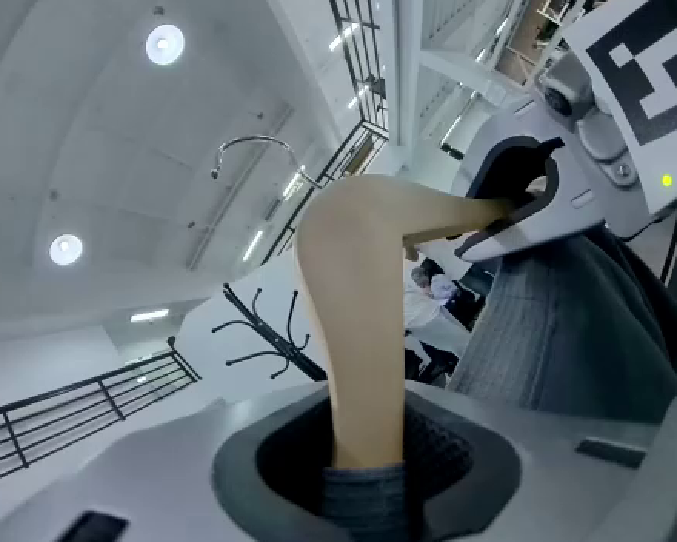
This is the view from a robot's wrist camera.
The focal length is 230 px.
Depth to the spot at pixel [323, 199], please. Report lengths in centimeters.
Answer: The depth is 11.2 centimeters.
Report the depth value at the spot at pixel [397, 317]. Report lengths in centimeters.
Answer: It's about 9.7 centimeters away.
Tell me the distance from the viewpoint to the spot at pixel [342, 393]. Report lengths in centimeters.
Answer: Its depth is about 8.1 centimeters.
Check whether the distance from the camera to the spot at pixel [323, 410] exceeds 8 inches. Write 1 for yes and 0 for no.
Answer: 0
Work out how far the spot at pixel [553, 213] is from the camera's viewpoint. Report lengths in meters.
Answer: Its depth is about 0.103 meters.
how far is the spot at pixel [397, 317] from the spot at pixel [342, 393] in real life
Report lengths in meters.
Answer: That's roughly 0.039 meters.
